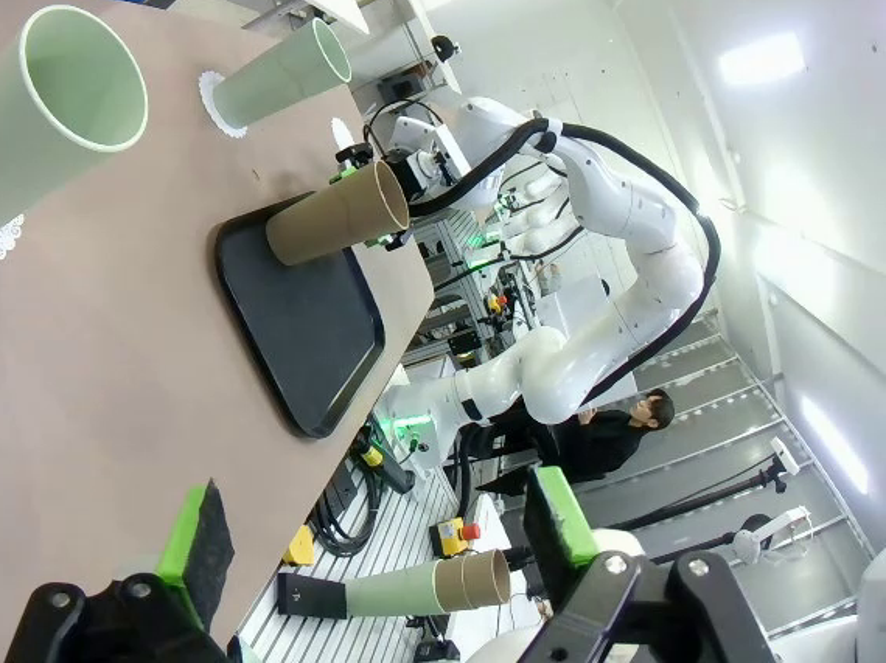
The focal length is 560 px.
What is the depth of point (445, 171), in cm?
76.3
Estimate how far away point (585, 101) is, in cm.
443.4
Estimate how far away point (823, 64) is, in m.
2.152
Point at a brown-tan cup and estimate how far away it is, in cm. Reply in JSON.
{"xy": [362, 208], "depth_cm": 60.2}
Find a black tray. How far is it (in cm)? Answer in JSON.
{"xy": [311, 320], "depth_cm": 69.3}
